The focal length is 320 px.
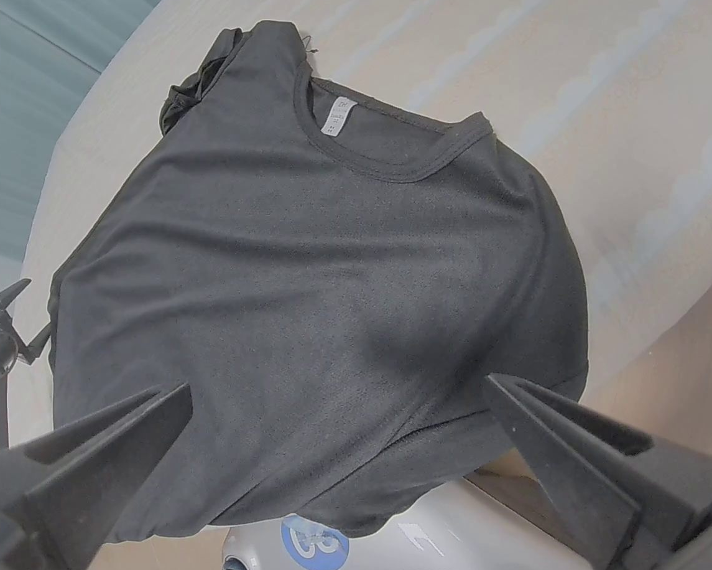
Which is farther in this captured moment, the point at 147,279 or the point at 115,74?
the point at 115,74

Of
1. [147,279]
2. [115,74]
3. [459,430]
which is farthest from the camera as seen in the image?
[115,74]

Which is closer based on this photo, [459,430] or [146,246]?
[459,430]

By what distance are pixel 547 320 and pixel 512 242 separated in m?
0.039

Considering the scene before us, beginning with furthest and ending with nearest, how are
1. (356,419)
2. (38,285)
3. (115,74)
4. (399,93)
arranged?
1. (115,74)
2. (38,285)
3. (399,93)
4. (356,419)

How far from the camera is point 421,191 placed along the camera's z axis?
6.69 inches

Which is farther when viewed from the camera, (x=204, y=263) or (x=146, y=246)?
(x=146, y=246)

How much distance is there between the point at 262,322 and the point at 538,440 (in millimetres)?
168

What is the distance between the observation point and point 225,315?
0.218 meters

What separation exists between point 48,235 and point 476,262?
93.0 cm

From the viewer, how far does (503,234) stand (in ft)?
0.480

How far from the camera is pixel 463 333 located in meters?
0.149

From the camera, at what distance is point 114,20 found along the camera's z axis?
88.2cm

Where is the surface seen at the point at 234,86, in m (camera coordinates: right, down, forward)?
(-0.122, -0.196, 0.269)

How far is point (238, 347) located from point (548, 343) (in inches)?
7.06

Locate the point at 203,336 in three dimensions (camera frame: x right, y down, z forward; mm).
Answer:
(-111, 41, 225)

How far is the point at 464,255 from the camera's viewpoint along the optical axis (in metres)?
0.155

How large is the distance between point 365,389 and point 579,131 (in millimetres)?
172

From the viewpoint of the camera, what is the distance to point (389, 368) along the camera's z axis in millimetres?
163

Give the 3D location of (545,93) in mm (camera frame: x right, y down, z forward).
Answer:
(108, -101, 145)

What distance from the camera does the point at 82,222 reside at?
17.27 inches

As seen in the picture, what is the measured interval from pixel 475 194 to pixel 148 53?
0.809 metres

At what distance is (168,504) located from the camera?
0.221 m
